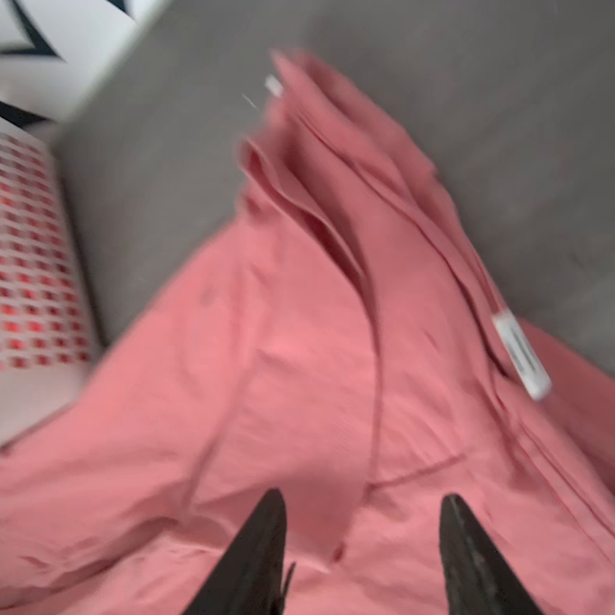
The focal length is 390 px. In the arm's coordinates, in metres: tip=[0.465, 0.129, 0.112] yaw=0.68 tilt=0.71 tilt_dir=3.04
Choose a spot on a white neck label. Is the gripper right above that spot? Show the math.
White neck label: pixel (524, 353)
Spot straight below the gripper: (458, 420)
Gap right in the image: about 0.025 m
Gap up in the image: about 0.028 m
Image right, in the arm's axes = (cos(yaw), sin(yaw)) = (cos(0.68), sin(0.68)) = (0.778, 0.629)
Image up, in the arm's axes = (-sin(yaw), cos(yaw)) = (-0.629, 0.778)
Move = gap right * image right + gap up * image up = 0.025 * (0.778, 0.629) + 0.028 * (-0.629, 0.778) = (0.002, 0.038) m
Target = tip + move = (0.465, 0.129) + (0.002, 0.038) = (0.467, 0.167) m
Distance to move = sqrt(0.002^2 + 0.038^2) = 0.038 m
Lined up (within 0.02 m)? 0.038 >= 0.02, so no
